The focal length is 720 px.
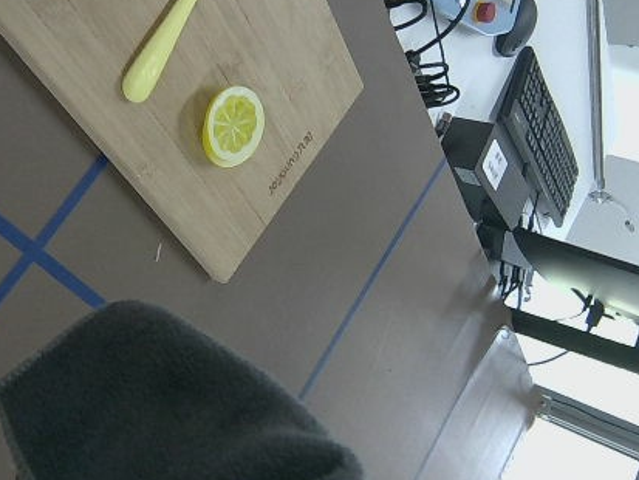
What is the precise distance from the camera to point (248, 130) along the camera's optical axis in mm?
551

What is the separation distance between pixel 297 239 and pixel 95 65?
0.989ft

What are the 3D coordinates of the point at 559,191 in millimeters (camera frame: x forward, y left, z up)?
(1475, -474, 98)

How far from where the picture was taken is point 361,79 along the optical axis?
0.711 meters

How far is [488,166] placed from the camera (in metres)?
1.094

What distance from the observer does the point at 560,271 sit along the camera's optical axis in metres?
1.130

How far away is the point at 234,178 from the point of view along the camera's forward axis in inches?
22.90

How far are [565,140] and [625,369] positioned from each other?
0.499 m

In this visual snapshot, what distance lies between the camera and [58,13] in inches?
16.43

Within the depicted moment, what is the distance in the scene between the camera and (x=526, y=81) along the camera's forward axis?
1.239 metres

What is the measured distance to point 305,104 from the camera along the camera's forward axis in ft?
2.062

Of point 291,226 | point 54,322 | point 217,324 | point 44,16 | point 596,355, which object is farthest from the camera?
point 596,355

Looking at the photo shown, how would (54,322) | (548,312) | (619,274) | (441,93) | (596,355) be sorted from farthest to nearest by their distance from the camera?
(548,312) > (596,355) > (619,274) > (441,93) > (54,322)

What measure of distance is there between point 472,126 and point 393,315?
35.0 centimetres

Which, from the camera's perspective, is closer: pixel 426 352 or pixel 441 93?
pixel 441 93

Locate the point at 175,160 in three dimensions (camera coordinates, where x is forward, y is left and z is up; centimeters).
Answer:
(52.6, 10.7, 5.9)

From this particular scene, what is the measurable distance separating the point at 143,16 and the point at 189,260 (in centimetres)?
20.7

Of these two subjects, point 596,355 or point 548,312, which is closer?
point 596,355

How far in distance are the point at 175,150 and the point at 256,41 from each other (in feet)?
0.368

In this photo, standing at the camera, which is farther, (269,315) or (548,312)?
(548,312)

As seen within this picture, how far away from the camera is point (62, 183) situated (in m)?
0.472

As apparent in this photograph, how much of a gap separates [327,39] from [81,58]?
255 millimetres

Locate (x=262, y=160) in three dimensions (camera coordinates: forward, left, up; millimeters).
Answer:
(603, 48, 67)
